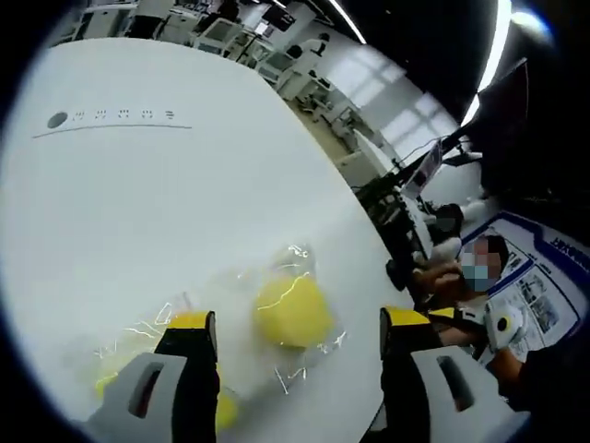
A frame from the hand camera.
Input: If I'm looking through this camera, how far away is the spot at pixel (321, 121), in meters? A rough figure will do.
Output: 4.2m
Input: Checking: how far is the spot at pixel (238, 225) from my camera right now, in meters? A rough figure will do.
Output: 0.2m
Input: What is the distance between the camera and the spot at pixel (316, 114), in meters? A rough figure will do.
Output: 3.9m
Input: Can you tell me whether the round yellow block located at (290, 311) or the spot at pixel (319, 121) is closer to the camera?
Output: the round yellow block located at (290, 311)
